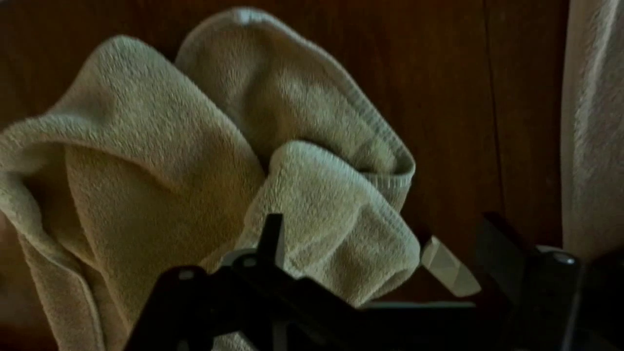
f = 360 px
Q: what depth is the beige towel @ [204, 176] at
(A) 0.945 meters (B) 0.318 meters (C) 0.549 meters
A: B
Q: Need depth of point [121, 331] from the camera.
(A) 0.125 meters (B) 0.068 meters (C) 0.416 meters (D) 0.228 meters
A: C
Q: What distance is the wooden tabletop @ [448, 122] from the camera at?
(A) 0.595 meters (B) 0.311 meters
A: B
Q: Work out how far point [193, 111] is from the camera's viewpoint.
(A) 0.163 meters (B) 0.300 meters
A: B
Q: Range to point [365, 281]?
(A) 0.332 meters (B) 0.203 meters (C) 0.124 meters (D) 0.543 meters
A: A
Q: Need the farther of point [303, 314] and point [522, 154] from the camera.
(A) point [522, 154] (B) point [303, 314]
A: A
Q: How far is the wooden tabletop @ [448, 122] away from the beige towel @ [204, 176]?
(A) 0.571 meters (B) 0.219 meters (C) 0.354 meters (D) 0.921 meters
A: B
